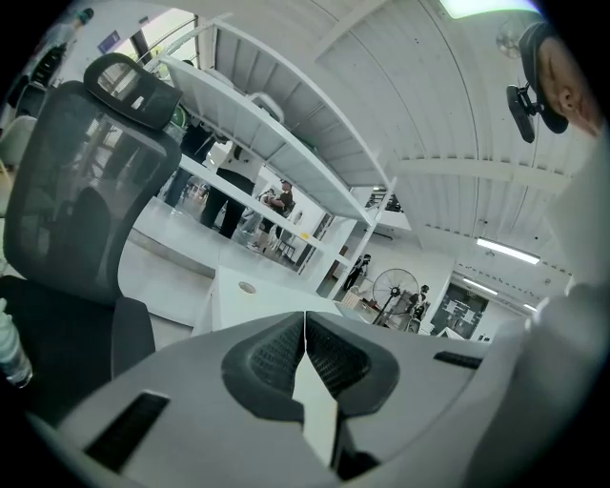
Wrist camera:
> please estimate depth for the surface at <254, 152>
(Unit: millimeters)
1128
> the surface at <251, 201> vs the surface at <337, 147>, which is further away
surface at <337, 147>
> Now determine: the surface at <241, 135> or the surface at <245, 159>, which is farther from the camera?
surface at <245, 159>
> Estimate how far from the lens the surface at <334, 191> is. (Unit: millimeters)
1089
> How far back from the lens is the surface at <309, 217> (millimeters)?
4557
